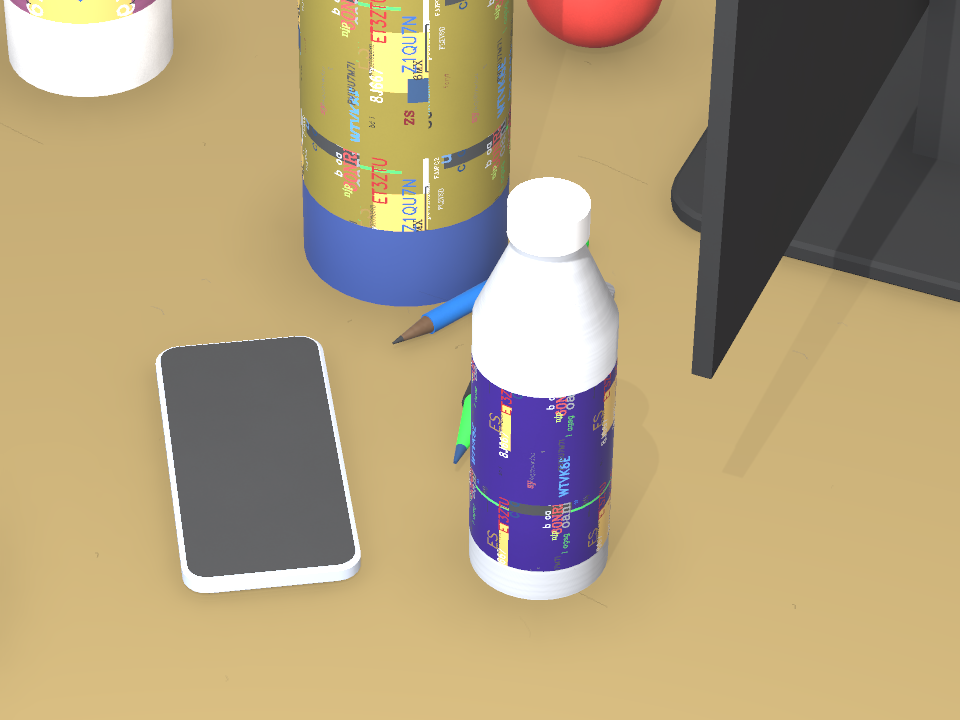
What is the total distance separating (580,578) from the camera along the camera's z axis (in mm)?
1344

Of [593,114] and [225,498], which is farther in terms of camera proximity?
[593,114]

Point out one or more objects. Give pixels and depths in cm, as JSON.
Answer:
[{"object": "phone", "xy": [255, 465], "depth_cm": 138.9}]

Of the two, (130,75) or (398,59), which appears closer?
(398,59)

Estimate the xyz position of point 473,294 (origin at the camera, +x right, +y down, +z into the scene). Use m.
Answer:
(-0.003, -0.027, 1.473)

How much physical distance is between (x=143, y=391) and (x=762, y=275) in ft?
0.869

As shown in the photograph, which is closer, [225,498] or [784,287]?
[225,498]

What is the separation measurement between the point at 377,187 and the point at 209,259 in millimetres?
100

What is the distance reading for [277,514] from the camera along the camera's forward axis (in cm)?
136.8

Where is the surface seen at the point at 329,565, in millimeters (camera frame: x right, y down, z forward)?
(-58, 79, 1346)

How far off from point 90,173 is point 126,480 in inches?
8.07

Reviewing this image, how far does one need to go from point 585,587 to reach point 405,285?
0.186 meters

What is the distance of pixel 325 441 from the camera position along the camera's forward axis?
1401mm

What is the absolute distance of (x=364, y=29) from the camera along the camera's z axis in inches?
54.85

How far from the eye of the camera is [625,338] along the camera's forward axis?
146.6 cm

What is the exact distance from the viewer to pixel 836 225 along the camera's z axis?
1511 millimetres

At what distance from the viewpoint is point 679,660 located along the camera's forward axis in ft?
4.331

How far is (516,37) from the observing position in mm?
1634
